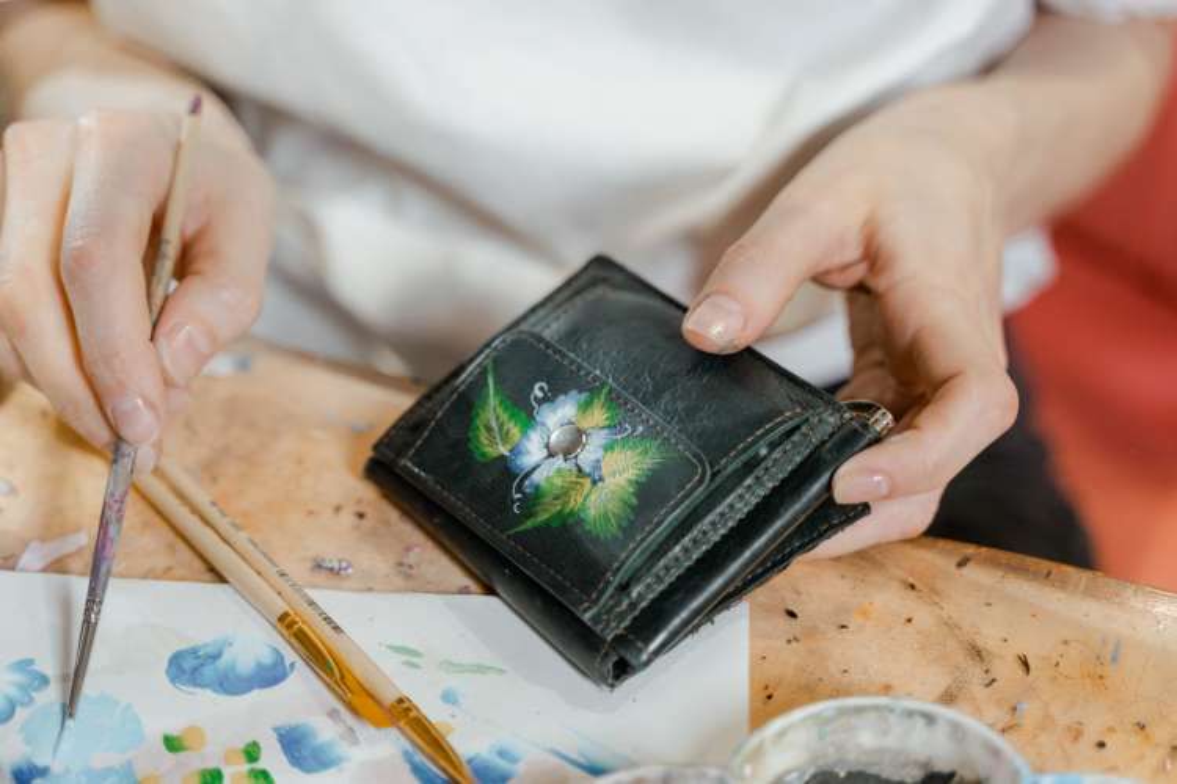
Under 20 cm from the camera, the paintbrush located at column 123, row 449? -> No
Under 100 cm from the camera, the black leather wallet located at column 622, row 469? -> Yes
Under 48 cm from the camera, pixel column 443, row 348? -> No
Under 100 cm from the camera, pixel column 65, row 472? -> Yes
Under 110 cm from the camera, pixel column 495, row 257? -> Yes
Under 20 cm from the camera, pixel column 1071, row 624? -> No
